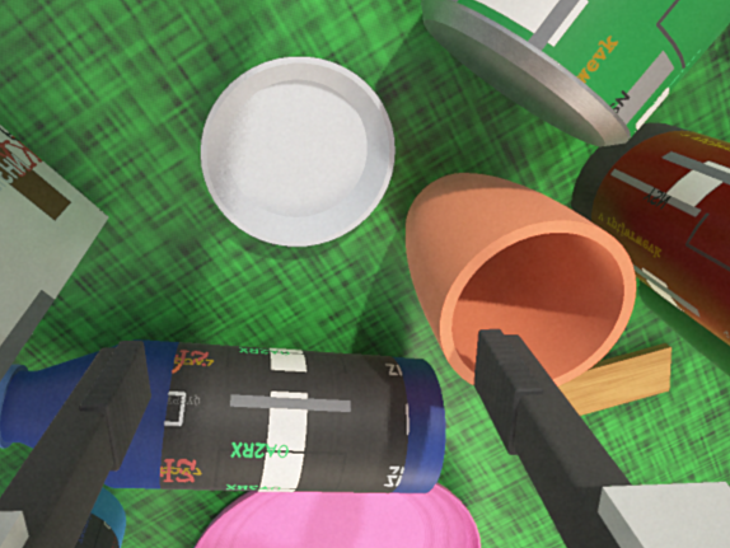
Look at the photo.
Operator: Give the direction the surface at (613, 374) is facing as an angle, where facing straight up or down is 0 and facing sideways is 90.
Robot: about 0 degrees
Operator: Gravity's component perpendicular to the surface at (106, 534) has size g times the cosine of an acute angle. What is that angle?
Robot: about 90 degrees
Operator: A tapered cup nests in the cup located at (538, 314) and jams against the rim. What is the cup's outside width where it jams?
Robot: about 5.3 cm
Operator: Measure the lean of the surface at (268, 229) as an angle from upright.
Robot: about 38 degrees
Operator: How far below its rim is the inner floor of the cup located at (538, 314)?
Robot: about 6.5 cm
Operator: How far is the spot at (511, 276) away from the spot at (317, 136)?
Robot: about 9.5 cm
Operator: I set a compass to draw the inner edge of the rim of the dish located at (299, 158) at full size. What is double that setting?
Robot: about 6.6 cm
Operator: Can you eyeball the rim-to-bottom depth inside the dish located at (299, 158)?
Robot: about 0.9 cm
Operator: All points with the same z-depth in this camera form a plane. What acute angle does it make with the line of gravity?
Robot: about 60 degrees
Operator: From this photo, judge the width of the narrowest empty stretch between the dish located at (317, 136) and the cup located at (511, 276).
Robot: about 1.4 cm
